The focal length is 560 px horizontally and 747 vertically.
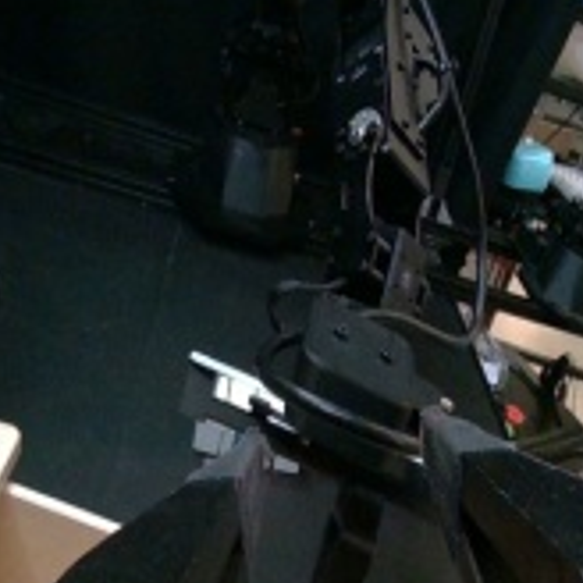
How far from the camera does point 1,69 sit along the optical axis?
2.679 ft

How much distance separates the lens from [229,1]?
803 mm

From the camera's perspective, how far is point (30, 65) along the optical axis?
0.817 m

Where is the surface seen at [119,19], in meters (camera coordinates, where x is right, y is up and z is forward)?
(-0.233, 0.276, 0.804)

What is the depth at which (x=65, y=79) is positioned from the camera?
0.825 meters

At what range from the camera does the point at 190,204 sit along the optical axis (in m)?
0.666

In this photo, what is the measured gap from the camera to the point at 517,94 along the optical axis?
984 millimetres

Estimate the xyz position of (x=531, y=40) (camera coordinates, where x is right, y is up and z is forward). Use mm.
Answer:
(416, 325, 963)

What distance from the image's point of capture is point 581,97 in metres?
1.073

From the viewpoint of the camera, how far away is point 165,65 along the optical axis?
2.706 ft

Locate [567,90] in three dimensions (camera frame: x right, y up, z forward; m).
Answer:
(0.539, 0.295, 1.076)

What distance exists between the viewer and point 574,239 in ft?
2.425
